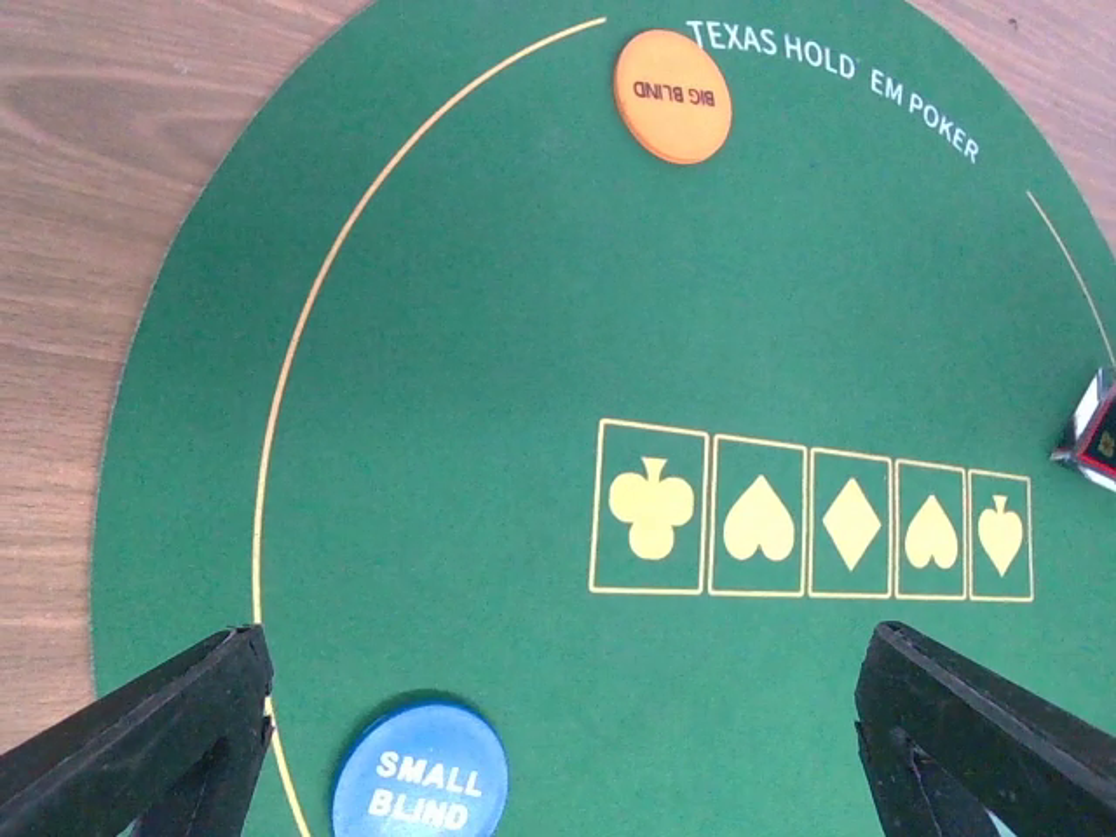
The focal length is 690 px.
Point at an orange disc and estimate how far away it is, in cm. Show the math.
Position in the image: (668, 86)
Edge pixels: (634, 39), (710, 154)
Size in pixels = sqrt((710 - 634)**2 + (154 - 39)**2) = 138 px
True size ~ 4.8 cm
Distance = focal length * true size / size in pixels = 690 * 4.8 / 138 = 24.0 cm
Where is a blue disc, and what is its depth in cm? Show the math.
Position in the image: (424, 775)
Edge pixels: (342, 769), (506, 769)
Size in pixels = 506 - 342 = 164 px
True size ~ 4.5 cm
Distance = focal length * true size / size in pixels = 690 * 4.5 / 164 = 18.9 cm
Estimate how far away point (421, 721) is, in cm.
18.6
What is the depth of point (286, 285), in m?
0.188
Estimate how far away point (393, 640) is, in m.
0.190
